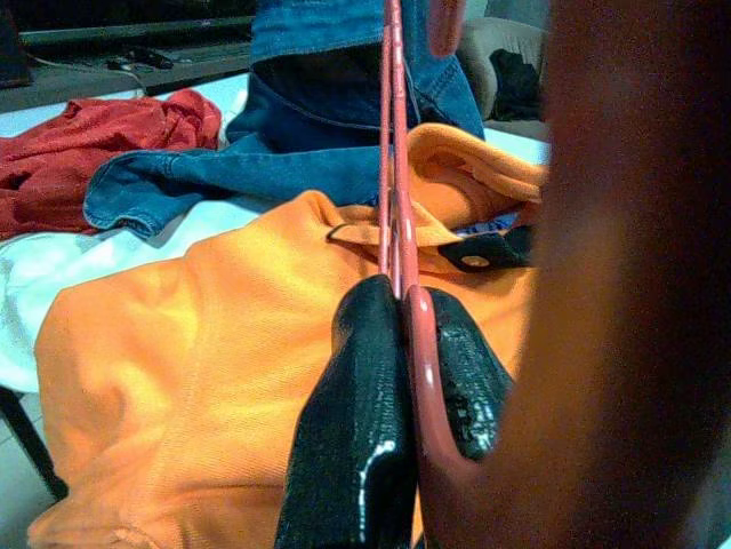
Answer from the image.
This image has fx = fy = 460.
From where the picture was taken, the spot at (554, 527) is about 5.6 cm away.
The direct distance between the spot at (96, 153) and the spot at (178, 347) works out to 35.6 cm.
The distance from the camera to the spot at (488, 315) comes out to 22.5 cm.
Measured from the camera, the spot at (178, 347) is 20.6 cm away.
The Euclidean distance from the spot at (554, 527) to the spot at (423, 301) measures 3.6 cm.
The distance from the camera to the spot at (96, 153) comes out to 46.8 cm.
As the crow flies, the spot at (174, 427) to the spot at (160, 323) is 5.2 cm.
